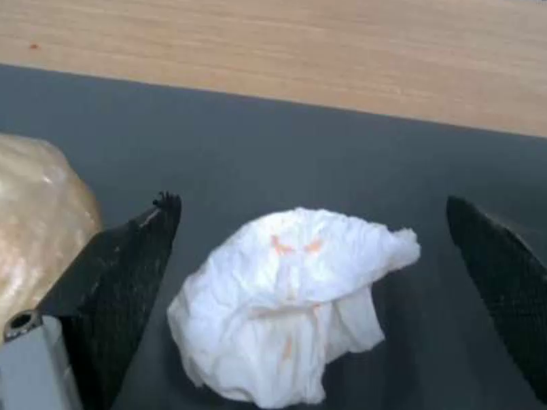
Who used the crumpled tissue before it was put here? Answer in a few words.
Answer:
The photo can't tell.
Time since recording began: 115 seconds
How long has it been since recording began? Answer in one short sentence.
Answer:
It has been 115 seconds since recording began.
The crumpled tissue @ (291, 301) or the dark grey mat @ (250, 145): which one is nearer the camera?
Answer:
Between the crumpled tissue @ (291, 301) and the dark grey mat @ (250, 145), the one more in the foreground is the crumpled tissue.
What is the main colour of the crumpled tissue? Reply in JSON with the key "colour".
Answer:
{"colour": "white"}
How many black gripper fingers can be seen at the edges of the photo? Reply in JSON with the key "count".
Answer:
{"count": 2}
